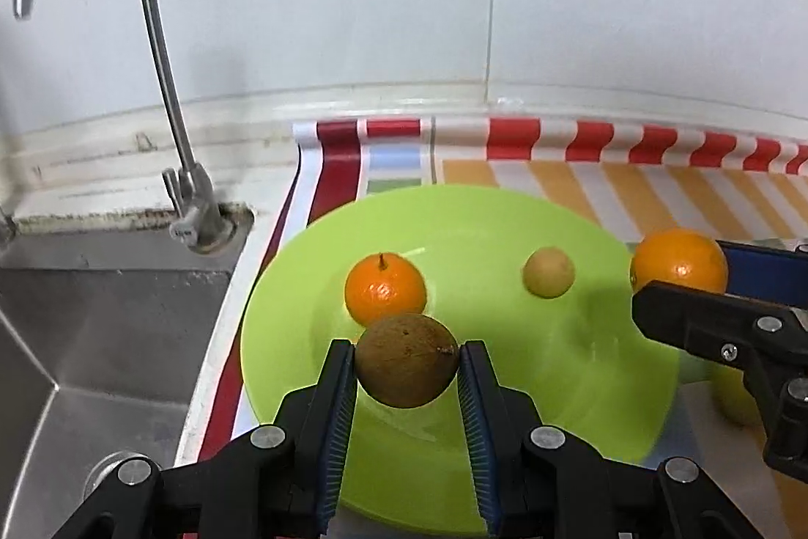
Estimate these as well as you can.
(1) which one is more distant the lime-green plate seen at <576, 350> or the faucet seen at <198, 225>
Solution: The faucet
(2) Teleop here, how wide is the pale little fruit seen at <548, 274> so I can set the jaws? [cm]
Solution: 2.8 centimetres
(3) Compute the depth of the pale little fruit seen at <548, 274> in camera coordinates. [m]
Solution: 0.231 metres
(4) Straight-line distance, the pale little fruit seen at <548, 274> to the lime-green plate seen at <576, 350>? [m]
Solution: 0.043 metres
